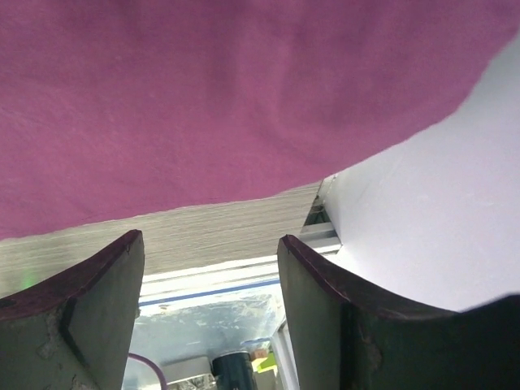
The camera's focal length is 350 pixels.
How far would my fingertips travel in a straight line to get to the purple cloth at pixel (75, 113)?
9.4 cm
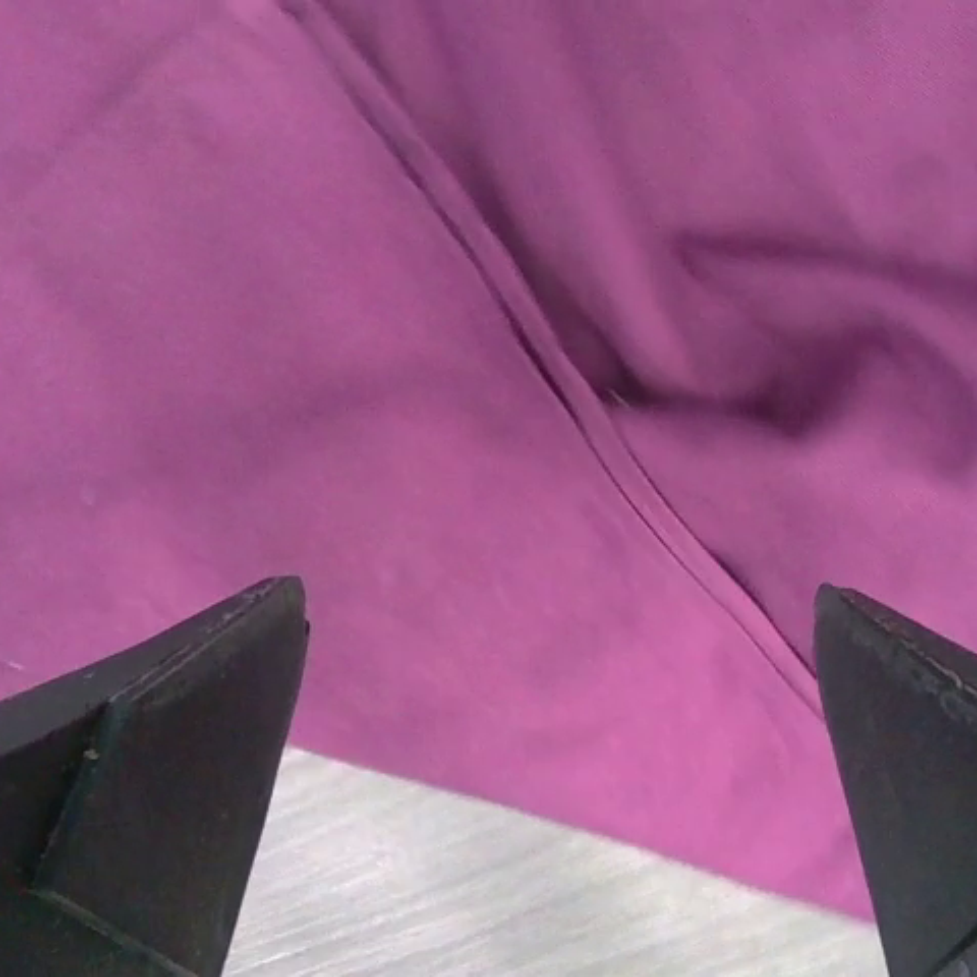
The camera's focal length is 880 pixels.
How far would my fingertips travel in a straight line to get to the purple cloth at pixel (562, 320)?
10.2 cm
